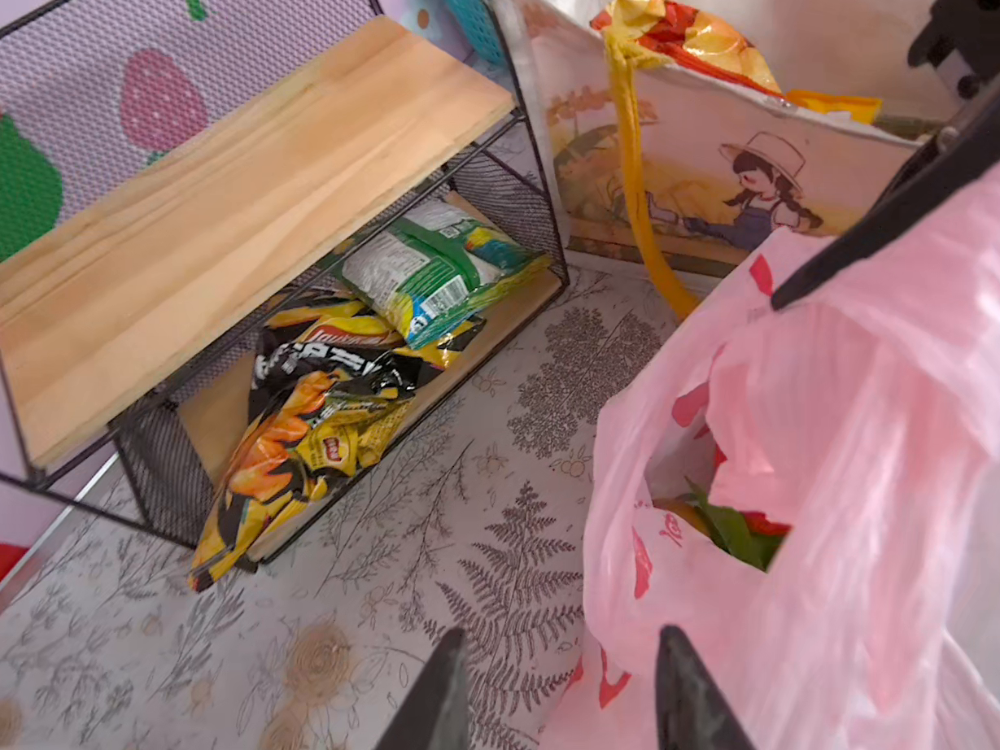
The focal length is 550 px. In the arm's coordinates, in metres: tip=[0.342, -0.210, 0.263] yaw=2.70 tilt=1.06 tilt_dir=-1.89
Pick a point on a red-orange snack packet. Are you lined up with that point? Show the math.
Red-orange snack packet: pixel (687, 41)
Where the gripper would land if lowered vertically: (657, 701)
Gap right in the picture ≈ 0.060 m
Gap up in the picture ≈ 0.307 m
Picture right, in the arm's axes = (cos(yaw), sin(yaw)) = (cos(2.70), sin(2.70)) = (-0.904, 0.427)
Picture up, in the arm's axes = (-sin(yaw), cos(yaw)) = (-0.427, -0.904)
Move = gap right * picture right + gap up * picture up = 0.060 * (-0.904, 0.427) + 0.307 * (-0.427, -0.904) = (-0.185, -0.252) m
Goal = tip + move = (0.342, -0.210) + (-0.185, -0.252) = (0.157, -0.462) m
Length of the move = sqrt((-0.185)^2 + (-0.252)^2) = 0.313 m
Lined up (within 0.02 m)? 0.313 >= 0.02, so no
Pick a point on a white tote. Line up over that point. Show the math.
White tote: pixel (696, 141)
Where the gripper would land if lowered vertically: (657, 701)
Gap right in the picture ≈ 0.056 m
Gap up in the picture ≈ 0.239 m
Picture right, in the arm's axes = (cos(yaw), sin(yaw)) = (cos(2.70), sin(2.70)) = (-0.904, 0.427)
Picture up, in the arm's axes = (-sin(yaw), cos(yaw)) = (-0.427, -0.904)
Move = gap right * picture right + gap up * picture up = 0.056 * (-0.904, 0.427) + 0.239 * (-0.427, -0.904) = (-0.153, -0.192) m
Goal = tip + move = (0.342, -0.210) + (-0.153, -0.192) = (0.189, -0.402) m
Length of the move = sqrt((-0.153)^2 + (-0.192)^2) = 0.246 m
Lined up already (within 0.02 m)? 0.246 >= 0.02, so no
